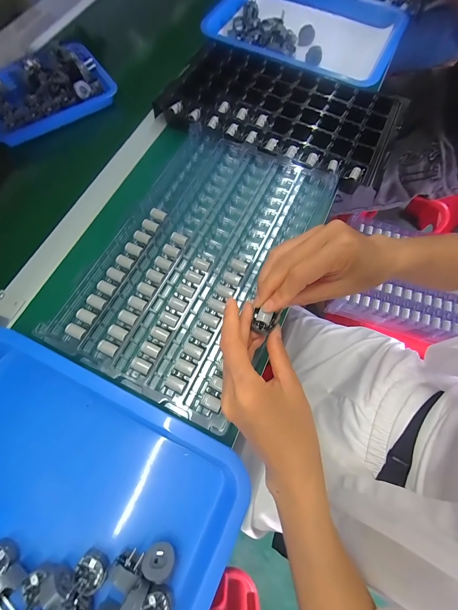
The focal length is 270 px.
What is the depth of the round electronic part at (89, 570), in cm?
24.0
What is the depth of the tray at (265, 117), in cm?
41.9
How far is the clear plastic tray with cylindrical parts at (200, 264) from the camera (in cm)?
33.9
